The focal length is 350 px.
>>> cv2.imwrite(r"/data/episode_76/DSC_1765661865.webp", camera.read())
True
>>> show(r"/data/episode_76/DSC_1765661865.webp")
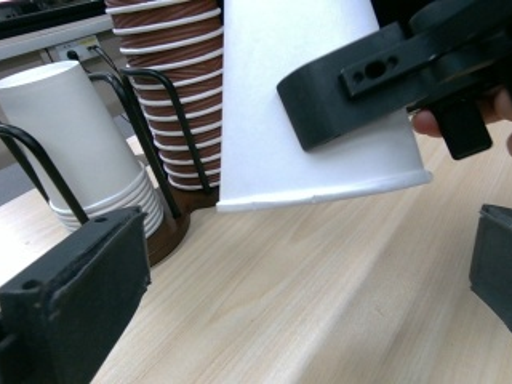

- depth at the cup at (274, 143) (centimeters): 11.2
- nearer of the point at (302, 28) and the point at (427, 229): point at (302, 28)
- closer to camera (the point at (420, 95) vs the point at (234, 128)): point at (420, 95)
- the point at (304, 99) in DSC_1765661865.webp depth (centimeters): 10.1
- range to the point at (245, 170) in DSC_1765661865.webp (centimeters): 11.7
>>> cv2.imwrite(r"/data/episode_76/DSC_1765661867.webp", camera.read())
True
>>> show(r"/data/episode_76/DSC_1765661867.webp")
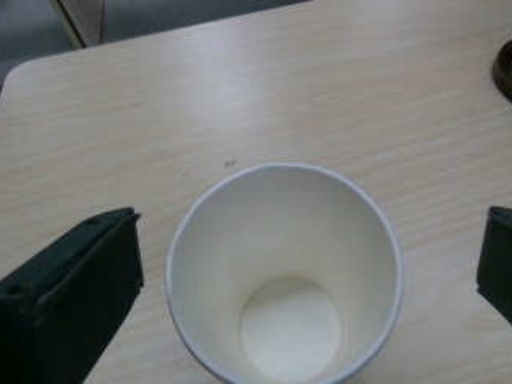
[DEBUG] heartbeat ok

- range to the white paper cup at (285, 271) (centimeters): 19.1
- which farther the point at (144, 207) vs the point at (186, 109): point at (186, 109)
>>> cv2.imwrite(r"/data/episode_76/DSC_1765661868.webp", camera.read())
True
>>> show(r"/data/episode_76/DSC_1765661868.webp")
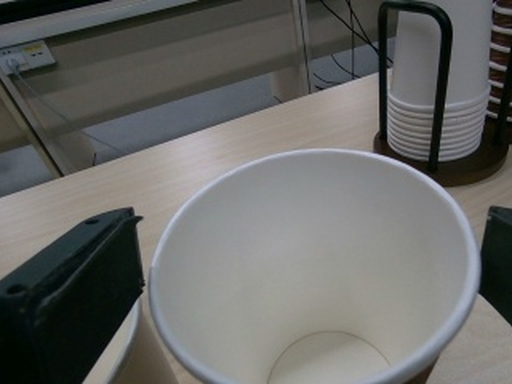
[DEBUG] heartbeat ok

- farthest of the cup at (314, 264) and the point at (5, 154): point at (5, 154)
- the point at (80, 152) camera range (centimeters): 174.4
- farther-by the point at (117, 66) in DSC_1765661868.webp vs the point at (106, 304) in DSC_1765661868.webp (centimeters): 136.3
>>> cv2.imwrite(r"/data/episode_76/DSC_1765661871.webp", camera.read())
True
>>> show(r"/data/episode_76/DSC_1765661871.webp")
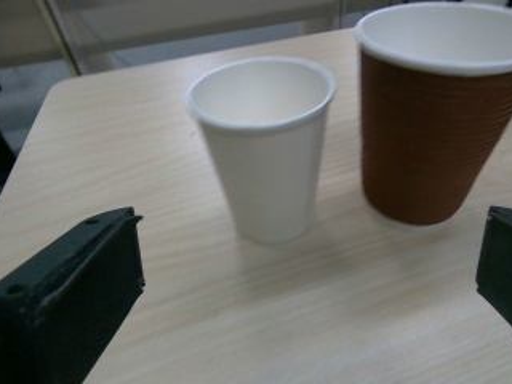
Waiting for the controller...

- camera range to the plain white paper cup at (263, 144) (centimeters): 15.7
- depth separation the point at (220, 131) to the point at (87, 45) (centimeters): 133.7
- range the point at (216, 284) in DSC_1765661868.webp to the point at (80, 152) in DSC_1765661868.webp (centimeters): 184.4
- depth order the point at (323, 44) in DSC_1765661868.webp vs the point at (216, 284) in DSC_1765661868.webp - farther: point at (323, 44) in DSC_1765661868.webp
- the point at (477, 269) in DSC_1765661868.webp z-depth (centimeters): 7.2
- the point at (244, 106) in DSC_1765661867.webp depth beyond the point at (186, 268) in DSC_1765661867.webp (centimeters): 16.5
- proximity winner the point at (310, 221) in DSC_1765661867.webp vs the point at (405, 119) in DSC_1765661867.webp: point at (310, 221) in DSC_1765661867.webp
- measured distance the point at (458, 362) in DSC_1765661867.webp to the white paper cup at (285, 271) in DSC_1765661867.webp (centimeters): 9.7
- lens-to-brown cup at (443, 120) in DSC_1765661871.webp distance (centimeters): 15.3
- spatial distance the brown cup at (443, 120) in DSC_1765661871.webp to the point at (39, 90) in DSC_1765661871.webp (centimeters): 240.7
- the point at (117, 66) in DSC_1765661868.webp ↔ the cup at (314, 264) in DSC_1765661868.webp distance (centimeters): 151.8
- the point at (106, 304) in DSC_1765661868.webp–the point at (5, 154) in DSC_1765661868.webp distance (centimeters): 276.2
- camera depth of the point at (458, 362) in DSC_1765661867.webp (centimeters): 16.3
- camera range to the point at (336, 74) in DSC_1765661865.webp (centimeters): 9.7
